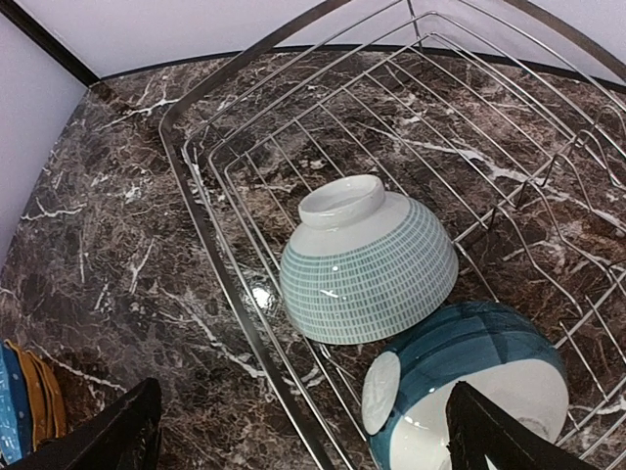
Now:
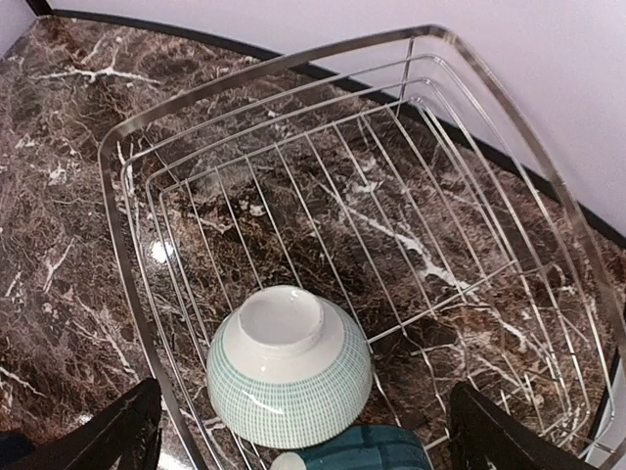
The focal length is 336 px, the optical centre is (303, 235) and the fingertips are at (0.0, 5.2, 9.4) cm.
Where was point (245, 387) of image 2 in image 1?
[313, 268]
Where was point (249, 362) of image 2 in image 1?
[315, 243]
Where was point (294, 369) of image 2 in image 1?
[360, 234]
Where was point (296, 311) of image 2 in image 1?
[353, 189]
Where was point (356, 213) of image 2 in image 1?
[410, 142]
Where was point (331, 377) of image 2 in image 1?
[402, 236]
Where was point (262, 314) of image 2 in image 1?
[323, 204]
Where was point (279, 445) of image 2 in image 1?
[363, 337]
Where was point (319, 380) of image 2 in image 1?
[389, 240]
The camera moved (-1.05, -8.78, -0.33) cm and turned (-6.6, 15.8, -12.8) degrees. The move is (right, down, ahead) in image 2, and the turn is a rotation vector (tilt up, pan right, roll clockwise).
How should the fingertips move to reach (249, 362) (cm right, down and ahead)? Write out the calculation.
In image 1: (315, 243)
Lens distortion: small
Without the rotation = (315, 243) rotated by (6.6, -15.8, 12.8) degrees = (224, 196)
Shift in y = 196 − 362 = -166 px
Pixels from centre = 196 − 235 = -39 px
Depth = (focal length × move down − pixels from centre × move ahead) / shift = (336 × (-8.78) − (-39) × (-0.33)) / (-166) = (-2950.08 − 12.87) / (-166) = -2962.95 / (-166) = 17.8 cm
Right of the camera ≈ -3.0 cm
Down from the camera ≈ 7.1 cm
From the fingertips = (right, down, depth) − fingertips = (-3.0, 7.1, 17.8) − (0.0, 5.2, 9.4) = (-3.0, 1.9, 8.4) cm
If I closed now, would that point be between the fingertips? no
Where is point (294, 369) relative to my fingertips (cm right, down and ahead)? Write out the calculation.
In image 1: (360, 234)
Lens distortion: small
Without the rotation = (360, 234) rotated by (6.6, -15.8, 12.8) degrees = (271, 198)
Shift in y = 198 − 369 = -171 px
Pixels from centre = 198 − 235 = -37 px
Depth = (focal length × move down − pixels from centre × move ahead) / shift = (336 × (-8.78) − (-37) × (-0.33)) / (-171) = (-2950.08 − 12.21) / (-171) = -2962.29 / (-171) = 17.3 cm
Right of the camera ≈ -0.5 cm
Down from the camera ≈ 7.3 cm
From the fingertips = (right, down, depth) − fingertips = (-0.5, 7.3, 17.3) − (0.0, 5.2, 9.4) = (-0.5, 2.1, 7.9) cm
If I closed now, would that point be between the fingertips? no
